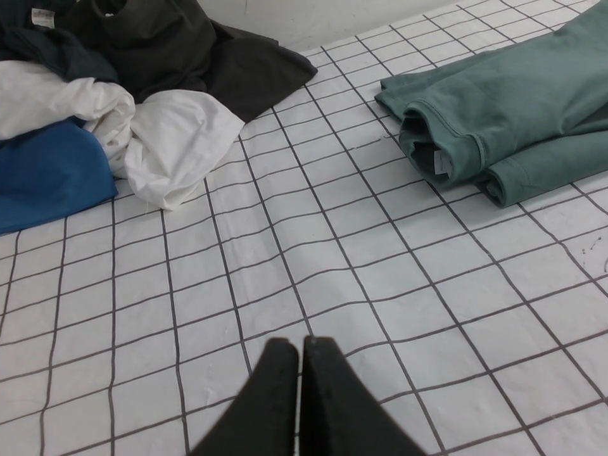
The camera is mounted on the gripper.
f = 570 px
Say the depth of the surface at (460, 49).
Roughly 66.9 cm.
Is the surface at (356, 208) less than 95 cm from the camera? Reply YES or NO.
YES.
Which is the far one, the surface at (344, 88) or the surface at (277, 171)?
The surface at (344, 88).
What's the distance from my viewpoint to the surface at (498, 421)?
Roughly 32.3 cm.
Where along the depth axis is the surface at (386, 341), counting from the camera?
Roughly 37.7 cm.
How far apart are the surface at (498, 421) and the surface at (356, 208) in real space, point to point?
Roughly 21.7 cm.
